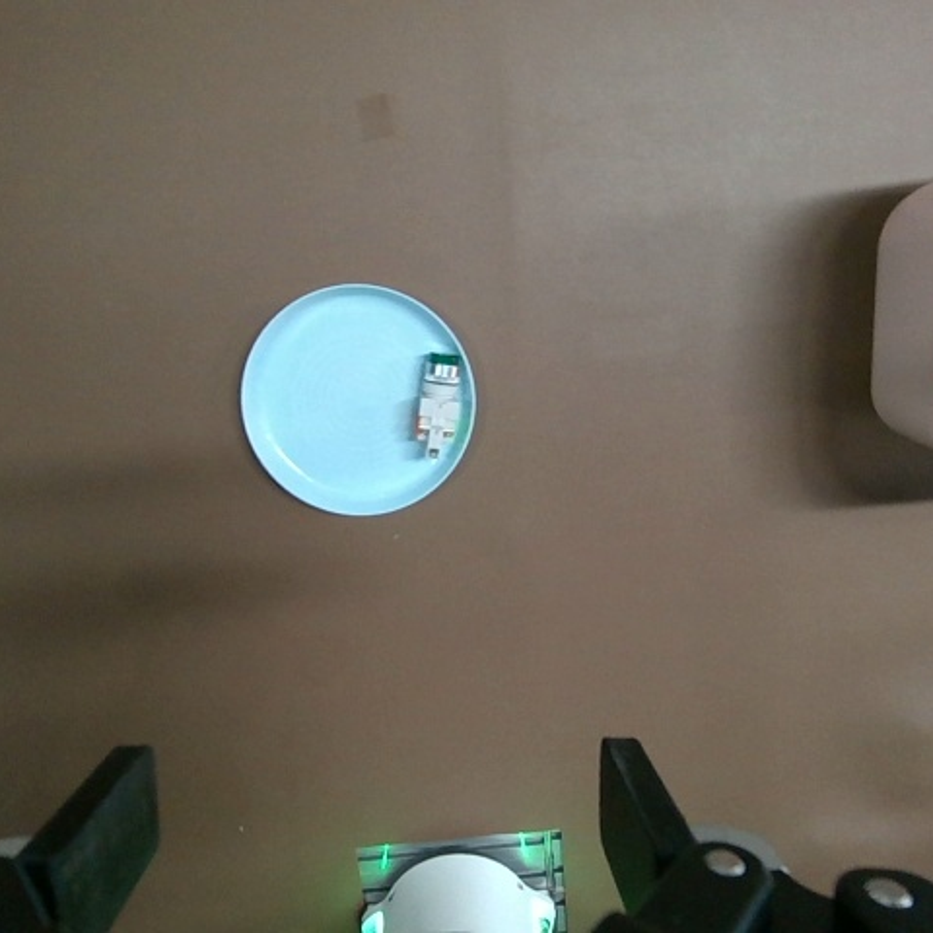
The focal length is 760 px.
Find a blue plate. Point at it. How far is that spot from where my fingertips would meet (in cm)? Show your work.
Where the fingertips would meet: at (382, 759), depth ~ 16.4 cm
Blue plate: at (335, 364), depth ~ 60.3 cm
Ahead = object depth - fingertip depth = 60.3 - 16.4 = 43.9 cm
Right of the fingertips ~ -6.5 cm
Down from the fingertips ~ -15.0 cm
Straight-line distance = sqrt(ahead**2 + right**2 + down**2) = sqrt(43.9**2 + (-6.5)**2 + (-15.0)**2) = 46.8 cm
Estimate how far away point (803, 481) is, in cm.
63.1
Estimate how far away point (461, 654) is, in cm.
66.7
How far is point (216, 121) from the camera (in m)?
0.559
